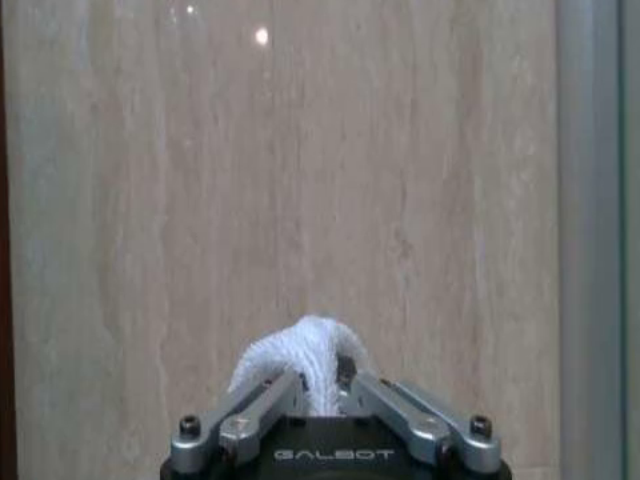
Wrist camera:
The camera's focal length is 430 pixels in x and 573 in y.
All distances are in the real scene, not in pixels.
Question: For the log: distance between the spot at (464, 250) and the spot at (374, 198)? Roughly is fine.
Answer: approx. 3 in

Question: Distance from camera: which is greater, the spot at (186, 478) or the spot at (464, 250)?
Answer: the spot at (464, 250)

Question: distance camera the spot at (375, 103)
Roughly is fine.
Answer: approx. 15 in

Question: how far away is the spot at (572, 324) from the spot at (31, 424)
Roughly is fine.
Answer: approx. 19 in

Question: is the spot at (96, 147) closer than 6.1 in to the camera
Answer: no

